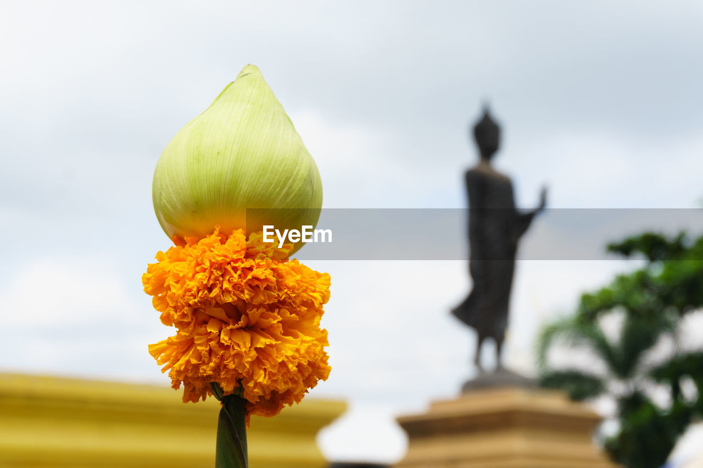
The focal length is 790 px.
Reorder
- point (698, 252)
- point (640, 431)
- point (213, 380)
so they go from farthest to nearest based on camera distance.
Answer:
1. point (640, 431)
2. point (698, 252)
3. point (213, 380)

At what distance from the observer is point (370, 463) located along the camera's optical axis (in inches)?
266

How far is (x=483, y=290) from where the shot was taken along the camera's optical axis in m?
6.01

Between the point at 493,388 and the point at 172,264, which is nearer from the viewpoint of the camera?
the point at 172,264

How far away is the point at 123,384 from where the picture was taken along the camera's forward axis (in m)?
3.81

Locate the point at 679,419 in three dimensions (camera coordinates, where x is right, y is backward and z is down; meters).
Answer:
(4.19, -10.14, 2.38)

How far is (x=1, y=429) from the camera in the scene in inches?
139

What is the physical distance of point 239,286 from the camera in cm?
137

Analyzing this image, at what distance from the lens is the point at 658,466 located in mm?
11562

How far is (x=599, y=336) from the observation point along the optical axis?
12.2 m

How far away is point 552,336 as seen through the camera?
474 inches

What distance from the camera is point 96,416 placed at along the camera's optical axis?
12.4 ft

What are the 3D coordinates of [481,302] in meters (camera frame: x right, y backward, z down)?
(0.98, -5.98, 0.52)

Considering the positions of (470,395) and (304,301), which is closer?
(304,301)

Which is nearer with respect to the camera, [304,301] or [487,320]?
[304,301]

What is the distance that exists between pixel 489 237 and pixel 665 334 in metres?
7.09

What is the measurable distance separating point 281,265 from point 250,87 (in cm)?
36

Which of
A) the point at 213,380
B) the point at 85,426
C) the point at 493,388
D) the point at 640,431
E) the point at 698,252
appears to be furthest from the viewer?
the point at 640,431

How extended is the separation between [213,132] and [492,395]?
453 centimetres

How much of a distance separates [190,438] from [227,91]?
9.70 feet

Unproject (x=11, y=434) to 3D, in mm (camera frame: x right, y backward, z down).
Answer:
(-1520, -3539, 893)

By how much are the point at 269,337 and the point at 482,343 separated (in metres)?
4.70

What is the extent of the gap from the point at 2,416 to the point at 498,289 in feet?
11.9
